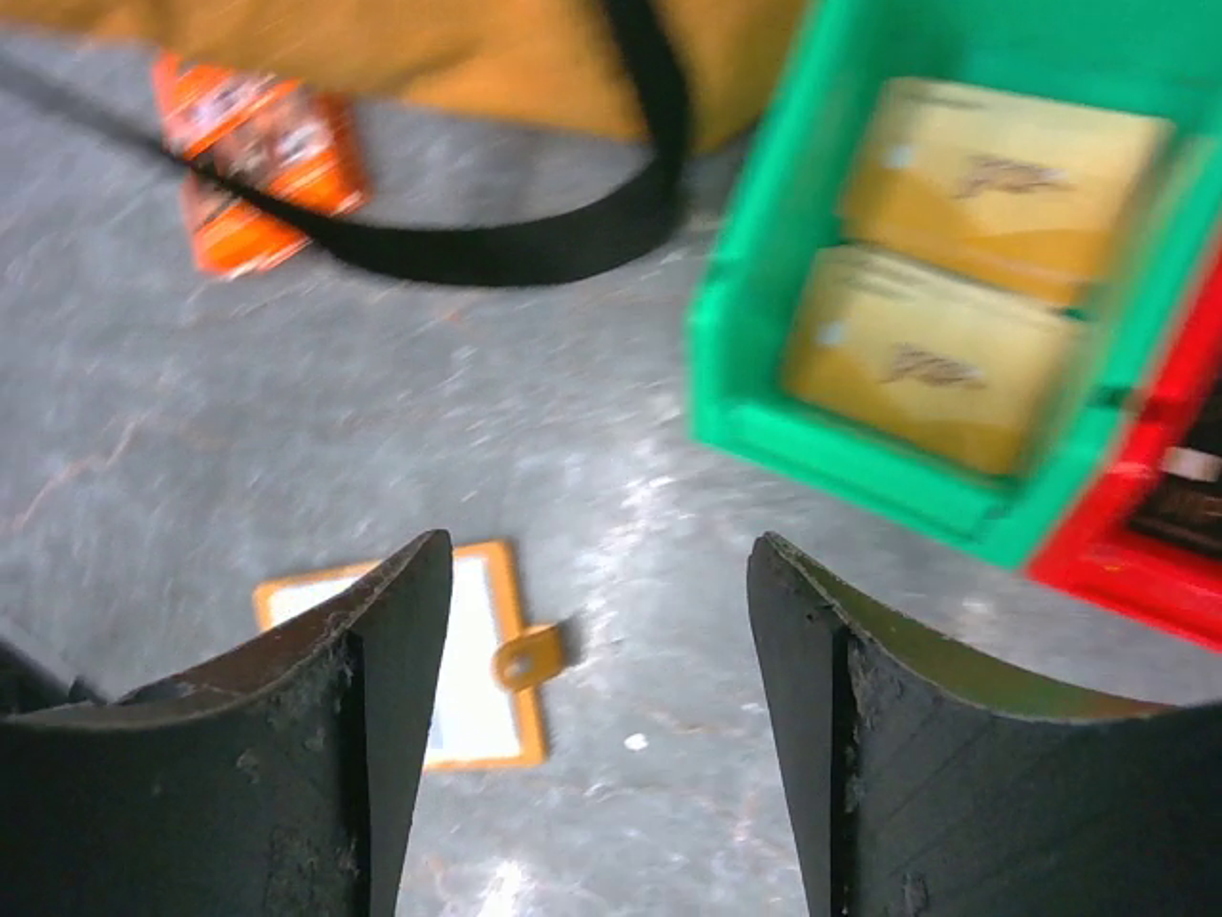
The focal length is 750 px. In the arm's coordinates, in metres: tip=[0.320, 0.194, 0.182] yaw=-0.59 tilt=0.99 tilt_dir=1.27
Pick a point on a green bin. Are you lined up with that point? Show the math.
Green bin: at (1131, 56)
Going straight down, the gripper lands at: (762, 521)
Error right in the picture ~ 0.124 m
Error up in the picture ~ 0.144 m
Picture right, in the arm's axes = (cos(yaw), sin(yaw)) = (cos(-0.59), sin(-0.59)) = (0.831, -0.556)
Picture up, in the arm's axes = (-sin(yaw), cos(yaw)) = (0.556, 0.831)
Move = error right * picture right + error up * picture up = 0.124 * (0.831, -0.556) + 0.144 * (0.556, 0.831) = (0.183, 0.051) m
Target = tip + move = (0.320, 0.194) + (0.183, 0.051) = (0.503, 0.245) m
Distance to move = sqrt(0.183**2 + 0.051**2) = 0.190 m
Lined up (within 0.02 m)? 0.190 >= 0.02, so no
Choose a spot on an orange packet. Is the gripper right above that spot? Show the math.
Orange packet: at (277, 134)
Going straight down, the gripper lands at: (762, 521)
Error right in the picture ~ -0.233 m
Error up in the picture ~ 0.194 m
Picture right, in the arm's axes = (cos(yaw), sin(yaw)) = (cos(-0.59), sin(-0.59)) = (0.831, -0.556)
Picture up, in the arm's axes = (-sin(yaw), cos(yaw)) = (0.556, 0.831)
Move = error right * picture right + error up * picture up = -0.233 * (0.831, -0.556) + 0.194 * (0.556, 0.831) = (-0.086, 0.291) m
Target = tip + move = (0.320, 0.194) + (-0.086, 0.291) = (0.234, 0.485) m
Distance to move = sqrt((-0.086)**2 + 0.291**2) = 0.303 m
Lined up (within 0.02 m)? 0.303 >= 0.02, so no
